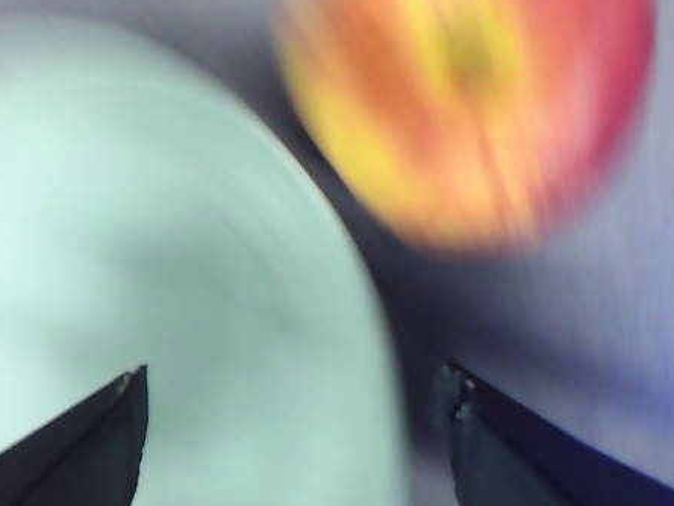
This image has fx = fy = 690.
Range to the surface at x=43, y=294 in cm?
21.6 centimetres
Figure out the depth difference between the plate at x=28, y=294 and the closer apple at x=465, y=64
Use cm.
9.4 centimetres
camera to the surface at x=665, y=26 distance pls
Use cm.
17.3 centimetres
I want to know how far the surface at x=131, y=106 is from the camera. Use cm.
20.9 centimetres
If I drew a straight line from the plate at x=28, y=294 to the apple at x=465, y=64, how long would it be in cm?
16.1 centimetres
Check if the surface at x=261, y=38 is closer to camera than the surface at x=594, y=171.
no
